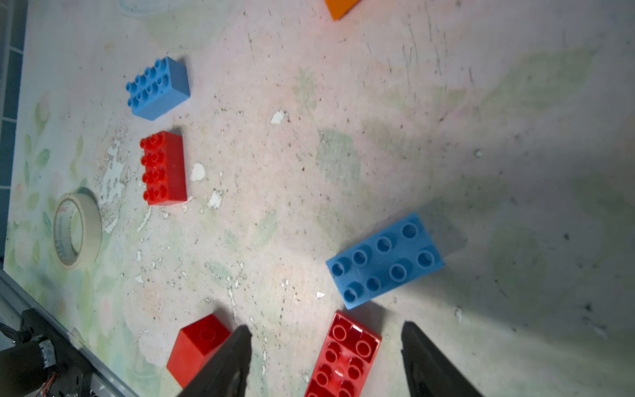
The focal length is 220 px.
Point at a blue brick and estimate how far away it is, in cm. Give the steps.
Location: (384, 259)
Edges: (335, 284), (431, 238)
Apparent size = sqrt((431 - 335)^2 + (284 - 238)^2) = 106 px
Actual size: about 6.3 cm
Depth = focal length * actual size / apparent size = 220 * 6.3 / 106 = 13.1 cm
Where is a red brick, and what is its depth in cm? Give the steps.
Location: (344, 358)
Edges: (320, 353), (369, 371)
Apparent size = sqrt((369 - 320)^2 + (371 - 353)^2) = 52 px
Actual size: about 3.2 cm
Depth = focal length * actual size / apparent size = 220 * 3.2 / 52 = 13.5 cm
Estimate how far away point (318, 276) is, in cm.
17.0
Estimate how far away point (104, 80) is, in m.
0.293
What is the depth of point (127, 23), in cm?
27.6
